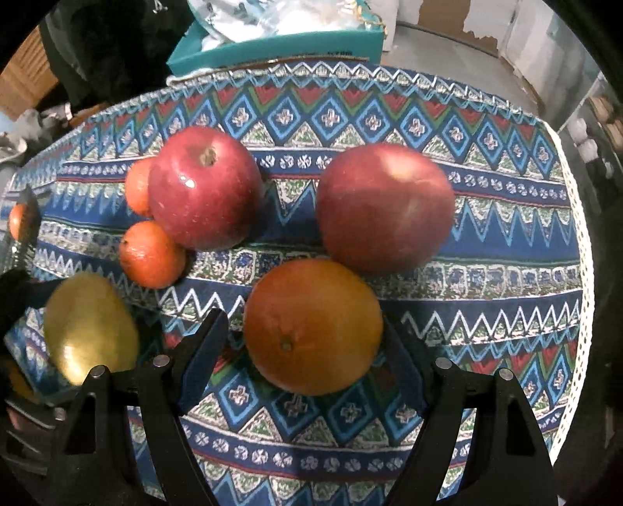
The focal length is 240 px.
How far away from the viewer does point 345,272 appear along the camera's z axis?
0.330 feet

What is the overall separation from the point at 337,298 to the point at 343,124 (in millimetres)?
139

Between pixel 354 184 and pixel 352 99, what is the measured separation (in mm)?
117

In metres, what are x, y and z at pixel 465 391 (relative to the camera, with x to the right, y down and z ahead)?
(0.053, 0.045, 0.054)

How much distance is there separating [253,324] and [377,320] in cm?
5.3

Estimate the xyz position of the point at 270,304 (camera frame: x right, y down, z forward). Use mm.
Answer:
(-12, 21, 94)

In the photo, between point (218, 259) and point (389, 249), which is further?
point (218, 259)

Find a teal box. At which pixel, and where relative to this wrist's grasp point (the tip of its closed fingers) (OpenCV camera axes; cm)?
(280, 47), offset (-3.1, -33.5, 12.6)

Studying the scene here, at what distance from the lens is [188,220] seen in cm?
10.8

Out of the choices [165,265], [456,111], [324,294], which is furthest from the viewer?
[456,111]

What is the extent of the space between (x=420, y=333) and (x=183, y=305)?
0.514 ft

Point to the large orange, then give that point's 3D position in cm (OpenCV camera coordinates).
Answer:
(314, 327), at (0.5, 2.8, 8.5)

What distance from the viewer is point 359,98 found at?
161mm

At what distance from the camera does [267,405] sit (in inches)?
4.91

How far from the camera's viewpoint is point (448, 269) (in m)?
0.136

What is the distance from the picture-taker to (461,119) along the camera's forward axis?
0.148 meters

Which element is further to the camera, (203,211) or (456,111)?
(456,111)

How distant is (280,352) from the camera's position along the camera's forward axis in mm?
87

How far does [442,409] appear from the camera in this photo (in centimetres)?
5.0
